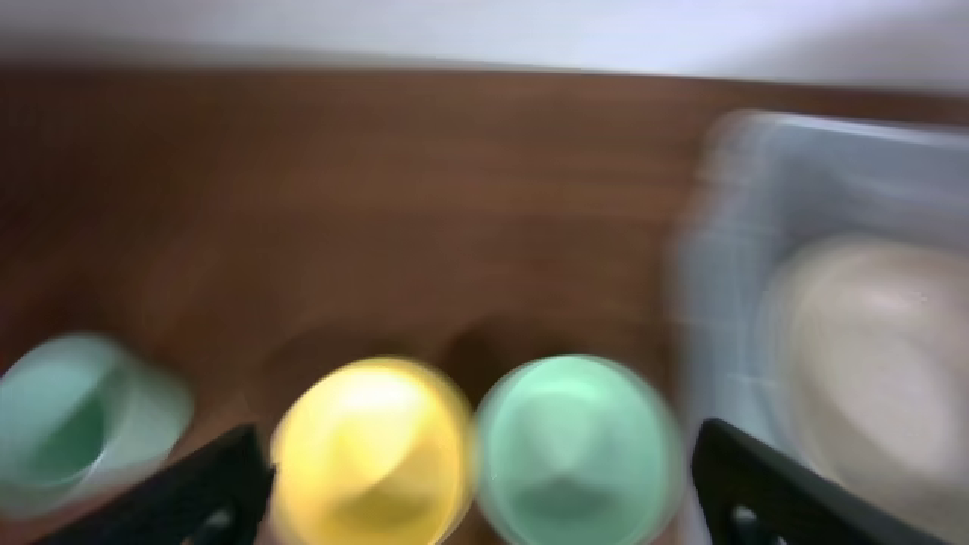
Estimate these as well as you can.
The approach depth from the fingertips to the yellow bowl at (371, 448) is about 7.2 inches.
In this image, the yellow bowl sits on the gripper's left.
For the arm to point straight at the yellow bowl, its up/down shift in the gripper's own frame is 7.4 inches down.
